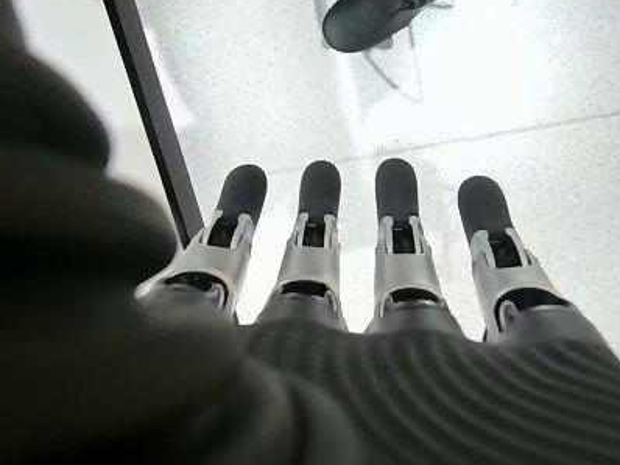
sensor-to-pixel (580,276) distance ... 56.1 cm
closer to viewer pixel (608,16) vs pixel (287,193) ... pixel (608,16)
pixel (616,104) z-depth ... 48.0 cm
pixel (214,101) distance from pixel (606,252) ... 51.0 cm
which nearer pixel (128,55) vs pixel (214,101) ... pixel (128,55)
pixel (606,252) z distance from camera ... 54.4 cm
